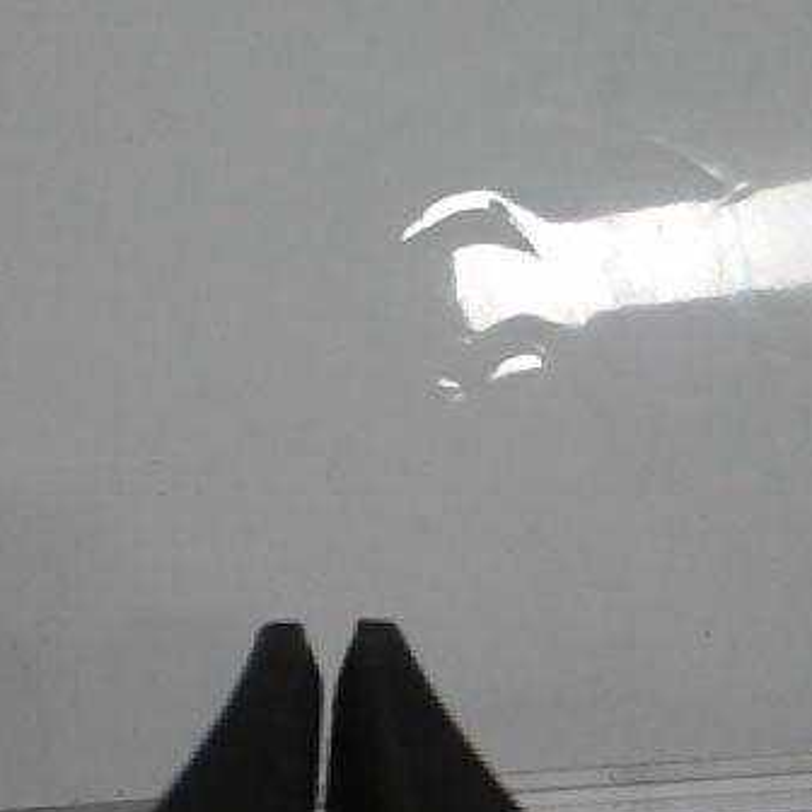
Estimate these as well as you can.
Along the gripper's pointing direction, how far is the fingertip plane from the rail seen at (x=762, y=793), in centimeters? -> 3.9 cm
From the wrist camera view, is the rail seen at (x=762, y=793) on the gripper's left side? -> no
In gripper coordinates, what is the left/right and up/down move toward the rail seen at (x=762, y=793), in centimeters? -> right 6.2 cm, down 4.3 cm
